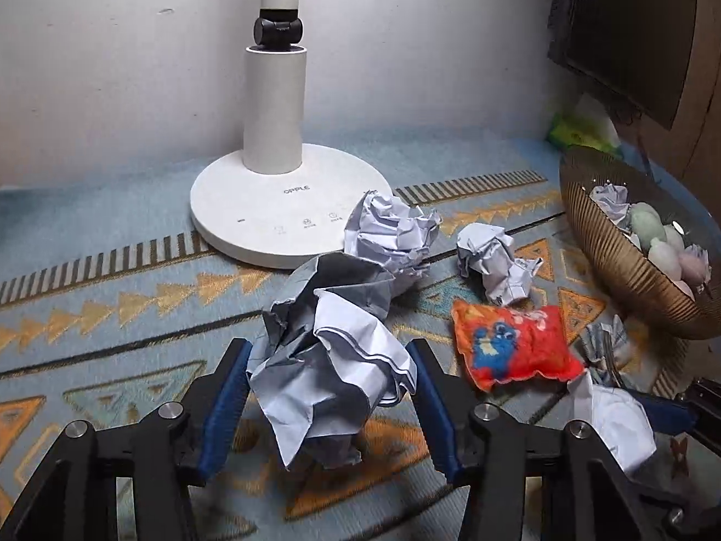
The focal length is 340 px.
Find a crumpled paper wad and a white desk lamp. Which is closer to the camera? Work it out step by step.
Crumpled paper wad: at (330, 364), depth ~ 8.6 cm
White desk lamp: at (275, 112), depth ~ 22.5 cm
Compare the depths: 8.6 < 22.5
Answer: crumpled paper wad
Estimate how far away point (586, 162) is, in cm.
26.9
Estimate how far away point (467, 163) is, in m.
0.352
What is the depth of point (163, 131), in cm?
26.2
